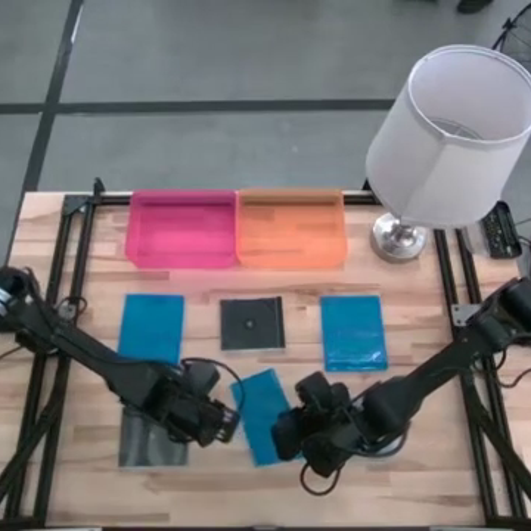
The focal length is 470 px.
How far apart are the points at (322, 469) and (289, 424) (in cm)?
10.3
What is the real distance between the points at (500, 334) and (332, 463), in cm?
29.3
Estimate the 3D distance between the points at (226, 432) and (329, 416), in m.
0.175
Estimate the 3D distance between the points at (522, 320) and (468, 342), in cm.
9.3
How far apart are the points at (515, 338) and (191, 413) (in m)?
0.463
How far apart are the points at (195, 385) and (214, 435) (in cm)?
9.0
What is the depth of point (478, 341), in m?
0.638
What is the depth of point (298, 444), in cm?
77.3
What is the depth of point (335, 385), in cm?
86.7
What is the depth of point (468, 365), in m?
0.641
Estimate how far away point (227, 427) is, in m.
0.792
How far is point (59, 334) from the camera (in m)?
0.656
